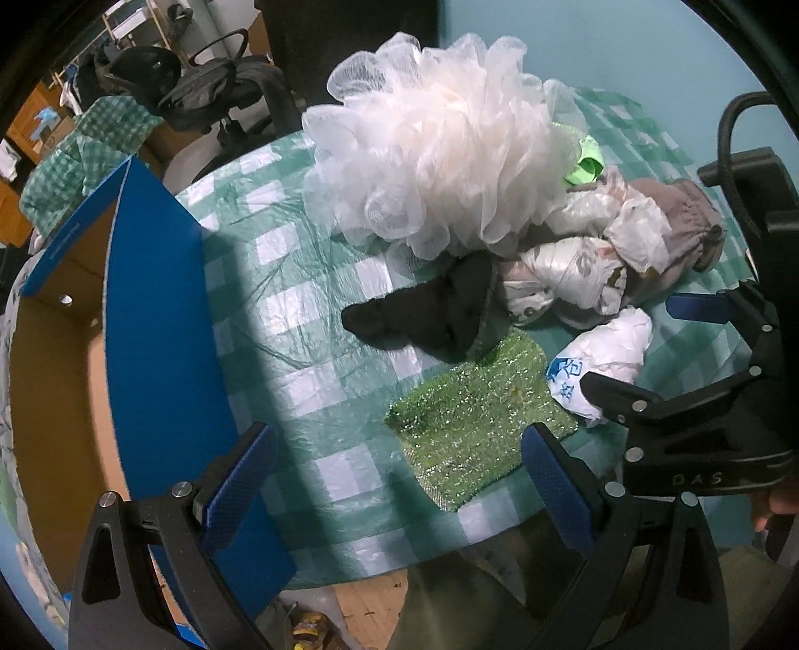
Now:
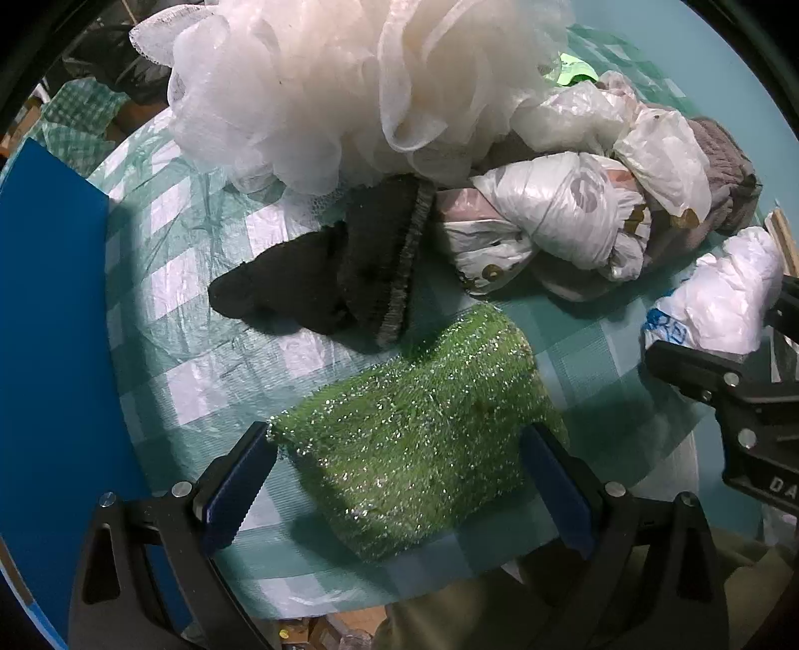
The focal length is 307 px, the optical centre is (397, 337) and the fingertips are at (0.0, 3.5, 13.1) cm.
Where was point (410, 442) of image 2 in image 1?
[476, 414]
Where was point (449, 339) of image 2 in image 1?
[498, 351]
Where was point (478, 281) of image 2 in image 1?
[520, 317]
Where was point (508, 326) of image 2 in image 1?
[531, 343]
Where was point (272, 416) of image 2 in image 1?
[391, 402]
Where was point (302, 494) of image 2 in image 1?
[401, 460]
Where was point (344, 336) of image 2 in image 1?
[436, 351]
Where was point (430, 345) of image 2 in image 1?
[486, 355]
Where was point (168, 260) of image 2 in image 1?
[284, 288]
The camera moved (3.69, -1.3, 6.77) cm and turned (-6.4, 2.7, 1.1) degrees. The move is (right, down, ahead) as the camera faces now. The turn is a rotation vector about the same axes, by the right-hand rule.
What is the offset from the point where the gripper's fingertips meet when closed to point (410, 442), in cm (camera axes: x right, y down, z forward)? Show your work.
Match in image 1: (476, 414)
Lens distortion: small
With the camera's turn undone = (476, 414) rotated by (6.4, -2.7, -1.1) degrees = (460, 376)
Parallax in y = 376 - 442 = -66 px
Pixels from centre = 376 - 337 = 39 px
Depth = (focal length · move down - pixels from centre · move ahead) / parallax = (307 · (-1.3) - 39 · 6.77) / (-66) = (-399.1 - 264.03) / (-66) = -663.13 / (-66) = 10.0 cm
Right of the camera ≈ 0.4 cm
Down from the camera ≈ 3.6 cm
From the fingertips = (right, down, depth) - fingertips = (0.4, 3.6, 10.0) - (0.0, 3.5, 13.1) = (0.4, 0.1, -3.1) cm
Between the fingers? maybe
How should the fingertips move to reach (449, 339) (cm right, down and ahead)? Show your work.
Match in image 1: (498, 351)
Lens distortion: too large to triangulate
Depth by eye ≈ 11.5 cm
Right of the camera = (x - centre x) · depth / focal length = (449 - 397) · 11.5 / 307 = 1.9 cm
Down from the camera = (y - centre y) · depth / focal length = (339 - 337) · 11.5 / 307 = 0.1 cm
From the fingertips = (right, down, depth) - fingertips = (1.9, 0.1, 11.5) - (0.0, 3.5, 13.1) = (1.9, -3.4, -1.6) cm
Between the fingers? no
